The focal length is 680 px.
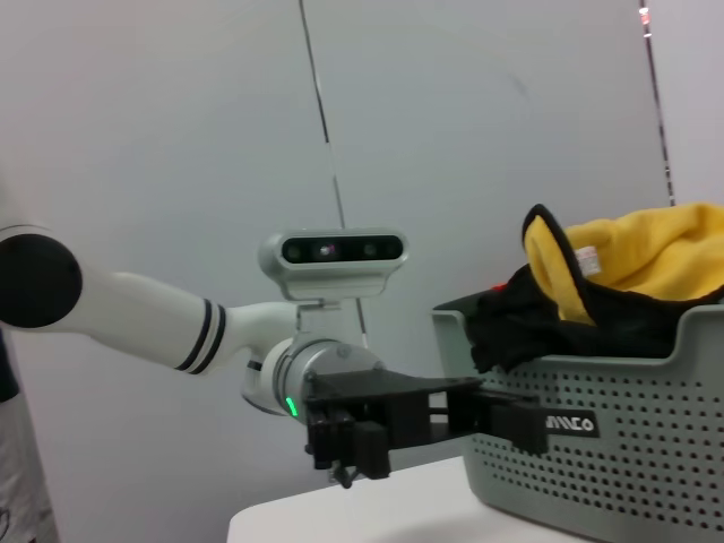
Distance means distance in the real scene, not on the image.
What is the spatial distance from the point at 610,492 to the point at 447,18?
56.1 centimetres

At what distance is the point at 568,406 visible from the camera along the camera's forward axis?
53.6 centimetres

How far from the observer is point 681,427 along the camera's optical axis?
0.47m

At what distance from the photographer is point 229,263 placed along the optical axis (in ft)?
2.62

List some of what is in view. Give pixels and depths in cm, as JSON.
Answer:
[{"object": "towel", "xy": [651, 255], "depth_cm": 57.0}, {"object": "storage box", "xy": [611, 464], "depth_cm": 52.0}, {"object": "black cloth", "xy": [532, 322], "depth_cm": 54.5}]

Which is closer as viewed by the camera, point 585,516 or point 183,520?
point 585,516

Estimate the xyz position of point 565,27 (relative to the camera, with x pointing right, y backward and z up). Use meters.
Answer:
(0.236, -0.834, 0.296)

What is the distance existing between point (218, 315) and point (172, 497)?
356 millimetres

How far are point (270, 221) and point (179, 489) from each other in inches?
12.87

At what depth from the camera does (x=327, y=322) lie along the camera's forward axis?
0.53 m

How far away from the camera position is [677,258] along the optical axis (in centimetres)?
56.1

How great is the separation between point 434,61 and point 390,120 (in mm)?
88

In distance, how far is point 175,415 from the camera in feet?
2.60

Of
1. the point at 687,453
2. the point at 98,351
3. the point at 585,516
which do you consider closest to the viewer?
the point at 687,453

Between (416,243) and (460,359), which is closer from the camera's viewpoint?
(460,359)

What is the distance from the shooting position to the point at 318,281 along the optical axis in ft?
1.65

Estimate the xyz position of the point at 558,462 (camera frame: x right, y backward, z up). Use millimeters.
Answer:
(153, -560, -154)

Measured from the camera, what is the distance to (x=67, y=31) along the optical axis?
773 millimetres
